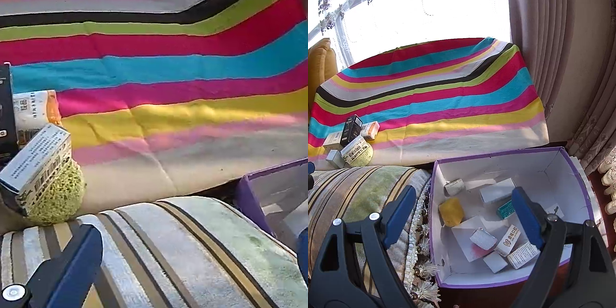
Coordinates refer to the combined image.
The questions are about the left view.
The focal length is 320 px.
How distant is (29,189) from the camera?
22.6 centimetres

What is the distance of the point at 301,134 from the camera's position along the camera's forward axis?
1.404ft

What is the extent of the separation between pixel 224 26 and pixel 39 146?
1.500 ft

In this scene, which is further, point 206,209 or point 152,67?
point 152,67

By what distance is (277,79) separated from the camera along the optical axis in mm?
511

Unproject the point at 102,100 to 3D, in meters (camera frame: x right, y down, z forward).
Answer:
(-0.061, -0.062, 0.370)

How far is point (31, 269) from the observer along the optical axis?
167mm

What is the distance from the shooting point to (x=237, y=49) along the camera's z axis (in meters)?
0.542

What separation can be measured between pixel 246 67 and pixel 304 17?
155mm

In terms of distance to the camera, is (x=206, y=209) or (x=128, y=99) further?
(x=128, y=99)

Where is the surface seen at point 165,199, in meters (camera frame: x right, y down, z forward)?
(0.010, 0.041, 0.285)

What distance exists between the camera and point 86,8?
1.709 ft

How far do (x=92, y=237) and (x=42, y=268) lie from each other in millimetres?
26

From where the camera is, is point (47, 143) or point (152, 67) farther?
point (152, 67)

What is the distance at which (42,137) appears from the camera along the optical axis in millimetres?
251

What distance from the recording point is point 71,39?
0.442 m

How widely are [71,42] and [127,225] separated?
0.323m
